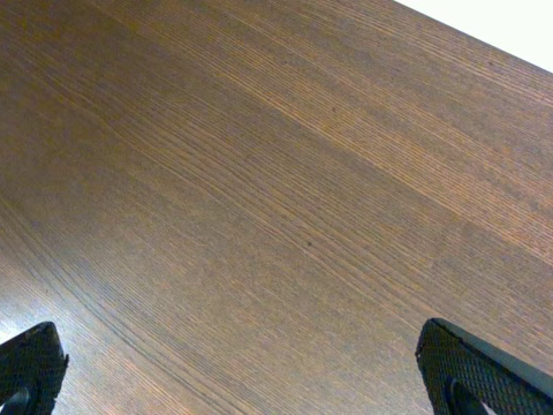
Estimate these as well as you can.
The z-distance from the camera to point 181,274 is 13.9 inches.
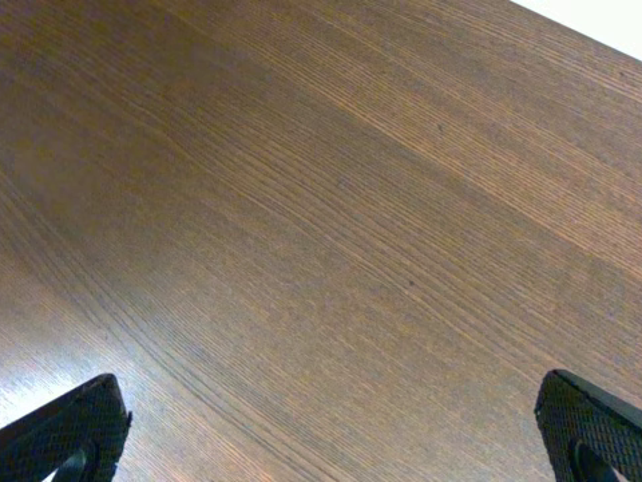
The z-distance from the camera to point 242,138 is 15.2 inches.
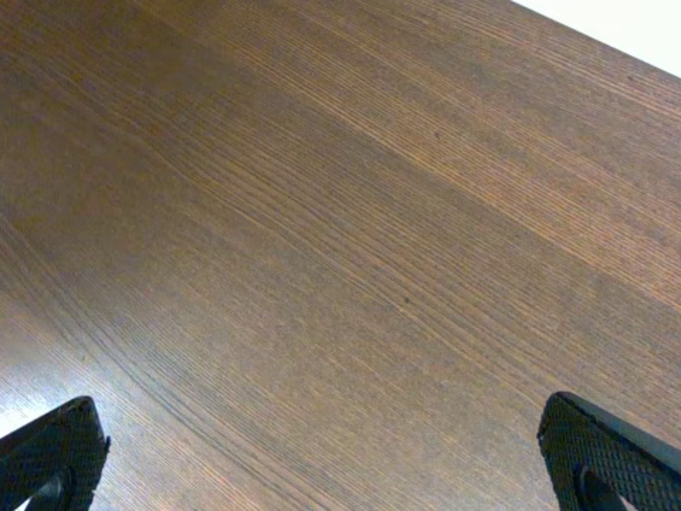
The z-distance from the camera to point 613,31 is 13.7 inches.
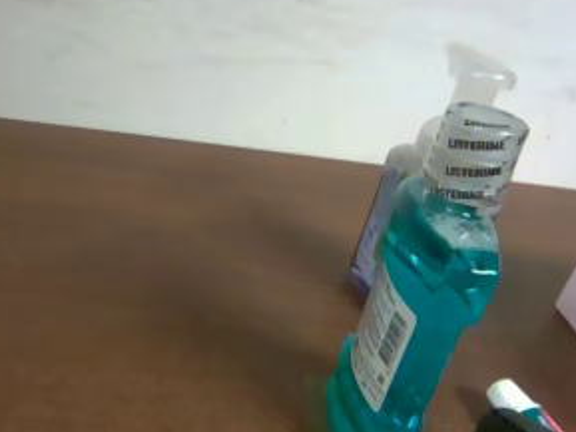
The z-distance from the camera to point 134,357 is 13.6 inches.
